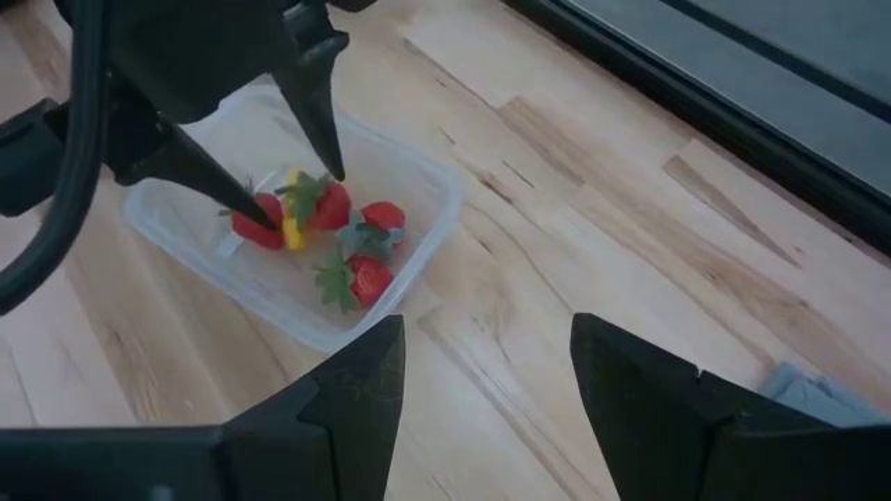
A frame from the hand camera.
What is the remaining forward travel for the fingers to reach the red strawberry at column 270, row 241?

17.4 centimeters.

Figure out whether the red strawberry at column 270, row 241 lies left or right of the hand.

Left.

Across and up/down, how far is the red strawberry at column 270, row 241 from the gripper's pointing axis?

12.2 centimeters left, 3.7 centimeters down.

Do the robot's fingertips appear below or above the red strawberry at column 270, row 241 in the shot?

Below.

